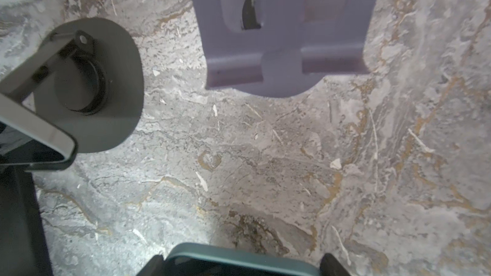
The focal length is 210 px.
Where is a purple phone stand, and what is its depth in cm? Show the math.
Location: (283, 19)
Endpoints: (200, 31), (366, 31)
Span in pixels = 366 - 200 = 166 px
True span ≈ 5.8 cm
Depth = focal length * true span / span in pixels = 210 * 5.8 / 166 = 7.3 cm
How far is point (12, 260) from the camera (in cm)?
14.2
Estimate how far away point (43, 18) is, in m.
0.14
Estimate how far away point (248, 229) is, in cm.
12.6
